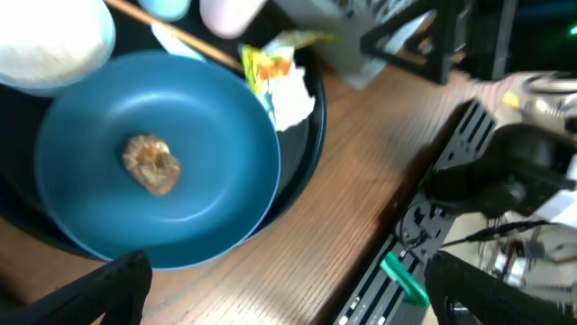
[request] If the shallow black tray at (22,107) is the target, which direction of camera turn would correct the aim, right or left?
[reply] left
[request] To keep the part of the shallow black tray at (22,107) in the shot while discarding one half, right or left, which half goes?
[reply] right
